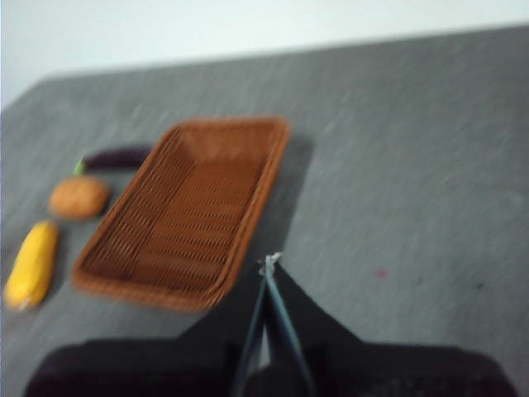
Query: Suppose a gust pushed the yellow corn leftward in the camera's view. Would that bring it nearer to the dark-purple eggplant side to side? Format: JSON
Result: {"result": "no"}
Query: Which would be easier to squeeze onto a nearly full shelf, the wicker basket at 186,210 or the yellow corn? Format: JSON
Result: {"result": "the yellow corn"}
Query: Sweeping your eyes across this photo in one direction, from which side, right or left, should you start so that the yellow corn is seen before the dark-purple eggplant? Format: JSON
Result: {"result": "left"}
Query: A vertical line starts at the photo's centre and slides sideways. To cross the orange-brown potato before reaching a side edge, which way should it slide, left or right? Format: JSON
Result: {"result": "left"}
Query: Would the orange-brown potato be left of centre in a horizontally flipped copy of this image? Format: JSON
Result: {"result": "no"}
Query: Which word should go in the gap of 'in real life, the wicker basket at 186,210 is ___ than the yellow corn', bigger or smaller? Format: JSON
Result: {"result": "bigger"}
